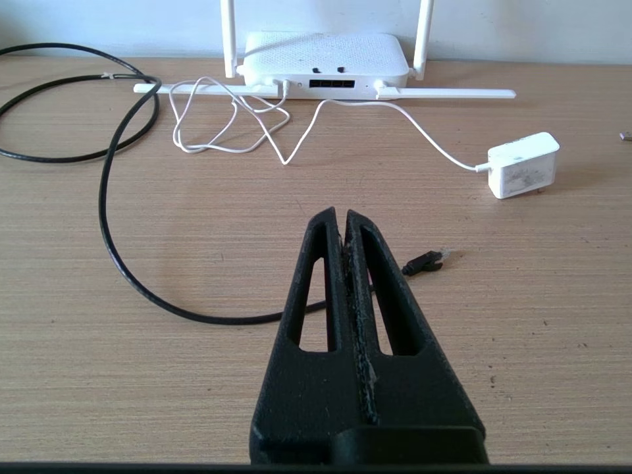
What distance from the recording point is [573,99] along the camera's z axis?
564 mm

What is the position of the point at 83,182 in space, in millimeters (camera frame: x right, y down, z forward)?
(-231, -54, 420)

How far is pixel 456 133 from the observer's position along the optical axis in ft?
1.628

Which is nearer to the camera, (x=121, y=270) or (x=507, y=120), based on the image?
(x=121, y=270)

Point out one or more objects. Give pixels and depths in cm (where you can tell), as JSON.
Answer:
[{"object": "router", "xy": [324, 64], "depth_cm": 52.5}, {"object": "black ethernet cable", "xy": [103, 197]}, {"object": "white adapter", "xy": [523, 164], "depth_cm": 39.5}]

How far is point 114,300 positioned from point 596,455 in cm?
34.9

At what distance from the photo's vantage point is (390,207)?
40.7 cm

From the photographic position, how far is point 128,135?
0.470m

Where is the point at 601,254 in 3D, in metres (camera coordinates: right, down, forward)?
(0.254, 0.016, 0.387)

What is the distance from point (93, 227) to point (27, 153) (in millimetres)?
152

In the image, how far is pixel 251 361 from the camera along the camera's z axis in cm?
29.9

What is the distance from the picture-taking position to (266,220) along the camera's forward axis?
1.267ft

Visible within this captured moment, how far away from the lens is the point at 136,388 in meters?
0.285

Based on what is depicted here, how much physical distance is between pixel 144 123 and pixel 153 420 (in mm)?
342

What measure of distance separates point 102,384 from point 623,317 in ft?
1.295

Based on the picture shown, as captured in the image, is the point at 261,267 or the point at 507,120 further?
the point at 507,120

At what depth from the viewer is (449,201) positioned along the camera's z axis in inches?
16.48
